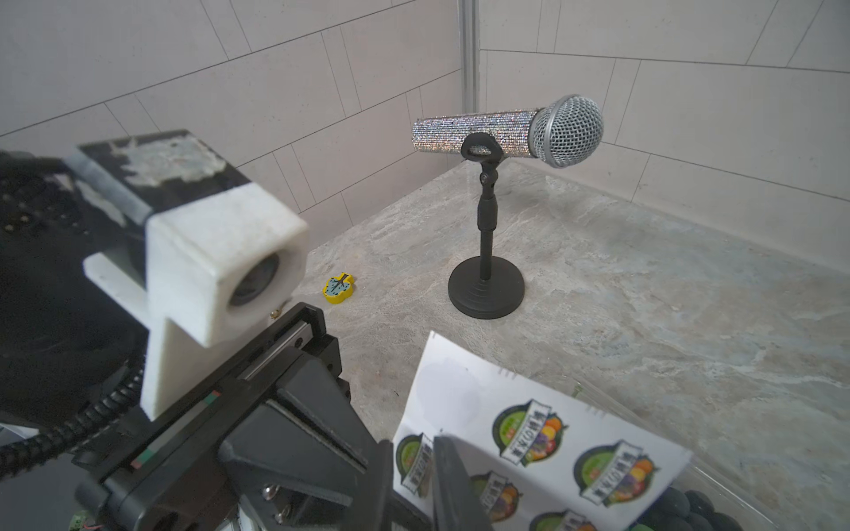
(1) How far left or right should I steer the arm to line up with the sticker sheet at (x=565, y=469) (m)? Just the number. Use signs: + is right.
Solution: +0.039
